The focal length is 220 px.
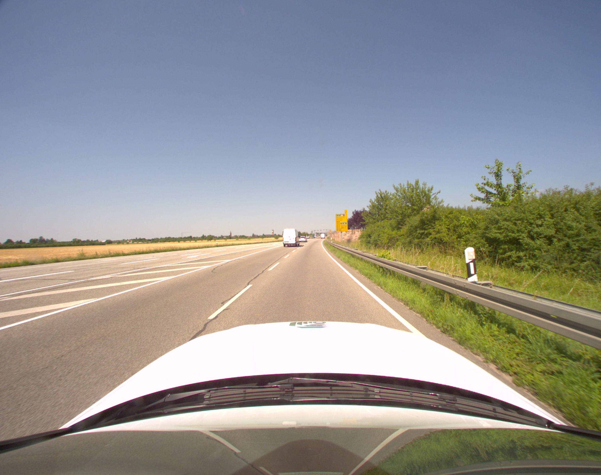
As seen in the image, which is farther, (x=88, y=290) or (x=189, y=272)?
(x=189, y=272)

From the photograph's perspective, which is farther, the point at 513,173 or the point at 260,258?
the point at 260,258

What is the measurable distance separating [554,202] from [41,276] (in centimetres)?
1904

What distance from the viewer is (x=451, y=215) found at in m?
12.0

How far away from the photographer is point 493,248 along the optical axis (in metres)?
8.24

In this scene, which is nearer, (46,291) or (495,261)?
(46,291)

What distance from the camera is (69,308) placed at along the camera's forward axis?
194 inches

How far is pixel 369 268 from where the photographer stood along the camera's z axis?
948 centimetres

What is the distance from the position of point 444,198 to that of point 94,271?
76.4 feet

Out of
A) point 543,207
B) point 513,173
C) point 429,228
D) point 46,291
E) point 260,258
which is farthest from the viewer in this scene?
point 260,258

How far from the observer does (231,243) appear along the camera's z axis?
51.5 meters

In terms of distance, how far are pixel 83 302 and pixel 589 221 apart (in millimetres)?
12924

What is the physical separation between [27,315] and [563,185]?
1581 centimetres

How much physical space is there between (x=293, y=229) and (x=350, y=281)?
2432 centimetres

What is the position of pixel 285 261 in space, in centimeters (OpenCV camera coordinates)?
(-118, 156, 1405)

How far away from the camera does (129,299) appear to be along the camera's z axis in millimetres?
5622

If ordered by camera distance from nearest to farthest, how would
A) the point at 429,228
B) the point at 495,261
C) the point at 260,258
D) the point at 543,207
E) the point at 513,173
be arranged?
the point at 543,207 → the point at 495,261 → the point at 513,173 → the point at 429,228 → the point at 260,258

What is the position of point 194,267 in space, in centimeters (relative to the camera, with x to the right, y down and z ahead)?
(-562, 158, 1148)

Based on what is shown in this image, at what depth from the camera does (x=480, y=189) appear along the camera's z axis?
1084 cm

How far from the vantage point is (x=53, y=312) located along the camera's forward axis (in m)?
4.65

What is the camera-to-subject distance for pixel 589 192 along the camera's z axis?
7283 mm

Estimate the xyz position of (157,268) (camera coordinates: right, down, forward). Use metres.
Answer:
(-7.29, 1.58, 11.11)

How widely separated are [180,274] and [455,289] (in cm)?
954
